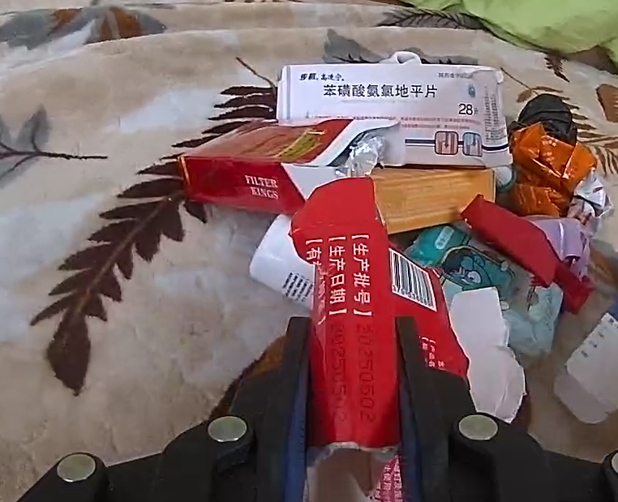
**Question:** Compute the depth of the surface at (451, 171) in camera coordinates. Give it in cm. Answer in JSON.
**Answer:** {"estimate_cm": 24.0}

**Question:** Compute the depth of the surface at (390, 366) in camera coordinates. Give it in cm. Answer in JSON.
**Answer:** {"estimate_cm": 9.7}

**Question:** Compute the depth of the surface at (361, 86) in camera coordinates. Give it in cm. Answer in JSON.
**Answer:** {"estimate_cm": 23.8}

**Question:** Compute the depth of the surface at (260, 167) in camera coordinates. Give it in cm. Answer in JSON.
**Answer:** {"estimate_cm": 19.4}

**Question:** Compute the depth of the surface at (484, 310) in camera coordinates. Give it in cm. Answer in JSON.
**Answer:** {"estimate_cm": 15.6}

**Question:** Compute the depth of the surface at (233, 441) in camera coordinates. Give it in cm. Answer in JSON.
**Answer:** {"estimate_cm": 7.8}

**Question:** What's the depth to the surface at (55, 332)? Give it in cm. Answer in JSON.
**Answer:** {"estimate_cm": 16.3}

